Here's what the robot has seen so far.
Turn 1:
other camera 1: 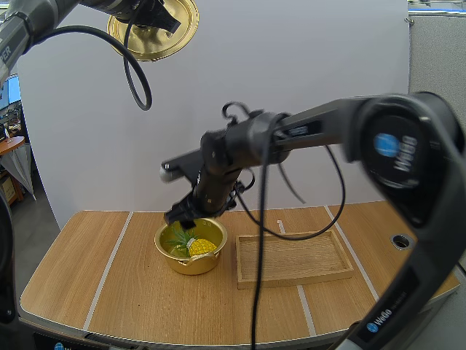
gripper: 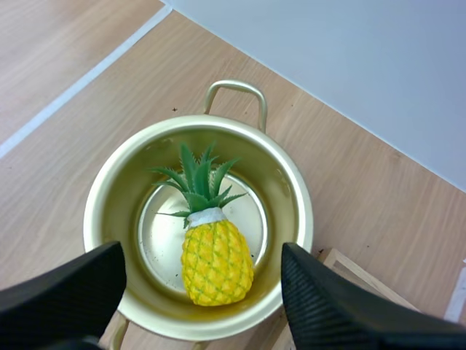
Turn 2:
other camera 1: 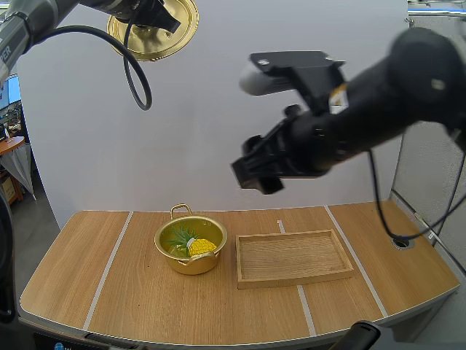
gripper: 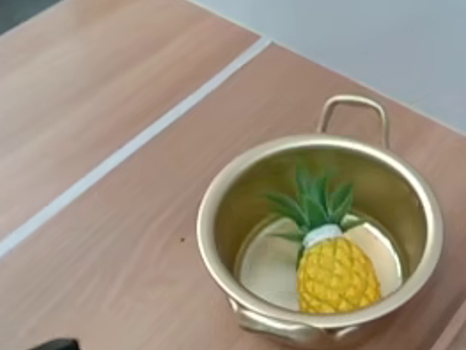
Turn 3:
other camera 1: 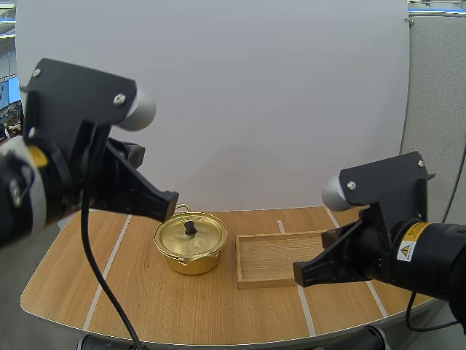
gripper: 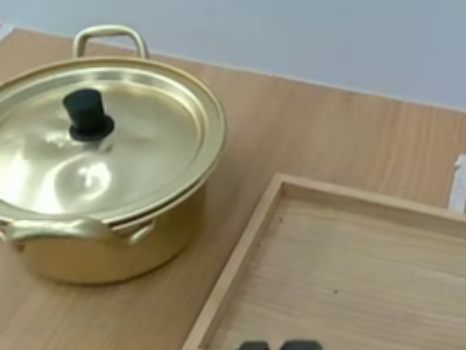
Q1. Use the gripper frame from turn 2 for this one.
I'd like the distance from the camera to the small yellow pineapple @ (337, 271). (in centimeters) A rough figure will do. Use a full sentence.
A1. The image puts the small yellow pineapple @ (337, 271) at a depth of 45 centimeters.

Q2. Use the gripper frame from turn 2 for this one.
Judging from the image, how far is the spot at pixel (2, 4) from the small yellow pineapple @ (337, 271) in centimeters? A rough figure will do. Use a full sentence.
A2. The spot at pixel (2, 4) and the small yellow pineapple @ (337, 271) sit about 183 centimeters from each other.

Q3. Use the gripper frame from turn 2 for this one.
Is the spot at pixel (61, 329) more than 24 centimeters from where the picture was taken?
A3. Yes

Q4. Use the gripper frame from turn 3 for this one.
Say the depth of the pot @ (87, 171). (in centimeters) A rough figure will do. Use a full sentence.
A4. The pot @ (87, 171) sits 43 centimeters from the camera.

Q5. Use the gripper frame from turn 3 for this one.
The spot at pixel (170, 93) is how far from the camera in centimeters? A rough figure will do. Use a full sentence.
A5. From the lens, the spot at pixel (170, 93) is about 49 centimeters away.

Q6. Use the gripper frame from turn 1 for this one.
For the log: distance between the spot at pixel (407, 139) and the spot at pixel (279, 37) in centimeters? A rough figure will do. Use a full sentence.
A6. The spot at pixel (279, 37) lies at a distance from the spot at pixel (407, 139) of about 14 centimeters.

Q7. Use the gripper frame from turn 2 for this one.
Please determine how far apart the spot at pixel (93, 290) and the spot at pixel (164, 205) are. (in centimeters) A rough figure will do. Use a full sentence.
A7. Between the spot at pixel (93, 290) and the spot at pixel (164, 205), the distance is 9 centimeters.

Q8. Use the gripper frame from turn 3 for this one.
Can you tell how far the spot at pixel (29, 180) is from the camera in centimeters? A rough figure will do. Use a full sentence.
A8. The estimated depth of the spot at pixel (29, 180) from the camera is 43 centimeters.

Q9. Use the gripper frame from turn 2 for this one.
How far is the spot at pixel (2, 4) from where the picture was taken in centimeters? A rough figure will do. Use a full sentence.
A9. The camera is separated from the spot at pixel (2, 4) by 206 centimeters.

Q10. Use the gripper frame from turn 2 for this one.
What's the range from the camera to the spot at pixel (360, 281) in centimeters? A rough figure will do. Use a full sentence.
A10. The camera is separated from the spot at pixel (360, 281) by 45 centimeters.

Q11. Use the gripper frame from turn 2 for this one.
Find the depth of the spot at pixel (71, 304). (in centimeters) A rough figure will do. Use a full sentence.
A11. Looking through the camera, the spot at pixel (71, 304) is about 52 centimeters away.

